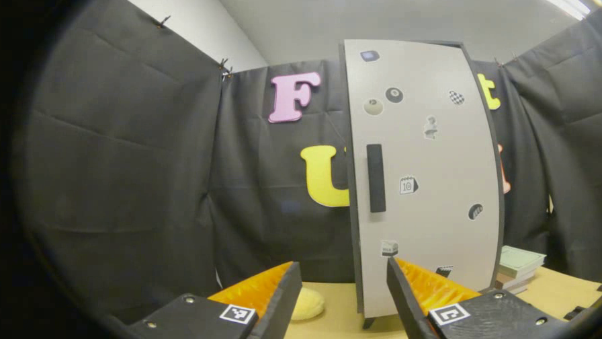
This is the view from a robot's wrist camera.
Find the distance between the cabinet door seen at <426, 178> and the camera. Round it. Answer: Estimated at 18 in.
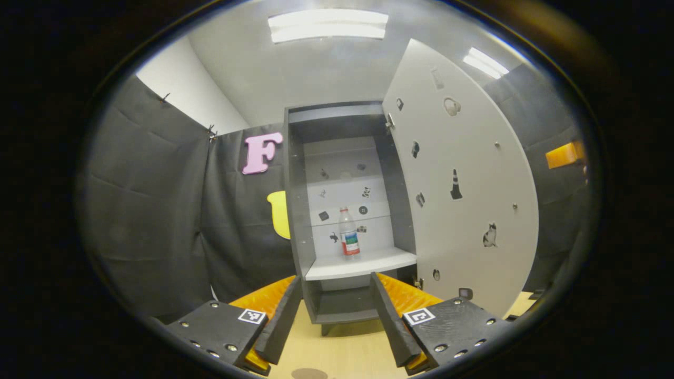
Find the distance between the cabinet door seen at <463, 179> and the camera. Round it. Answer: Estimated at 10 in.
